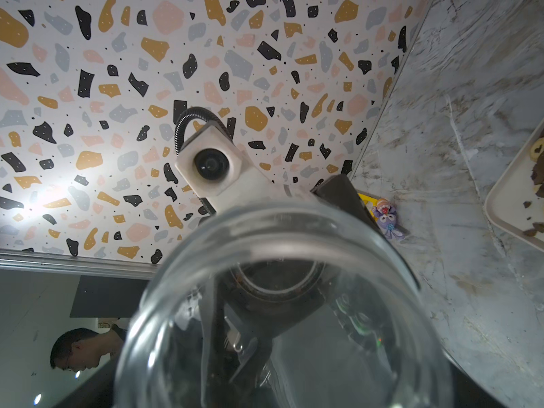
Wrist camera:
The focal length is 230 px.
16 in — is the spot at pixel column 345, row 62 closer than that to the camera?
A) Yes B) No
B)
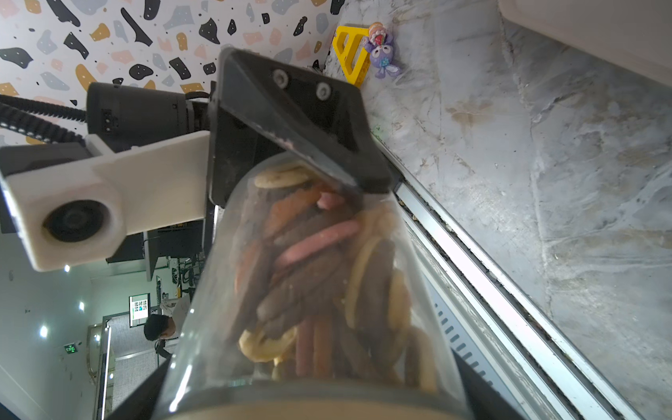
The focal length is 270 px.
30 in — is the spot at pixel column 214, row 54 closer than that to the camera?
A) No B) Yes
B)
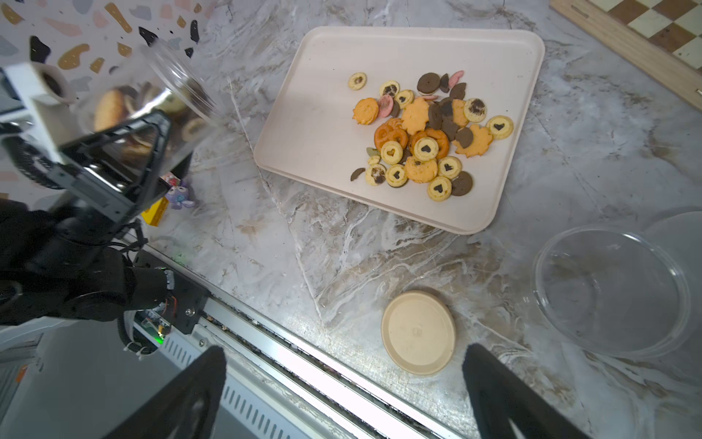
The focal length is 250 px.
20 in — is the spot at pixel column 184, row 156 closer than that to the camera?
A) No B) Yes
B)
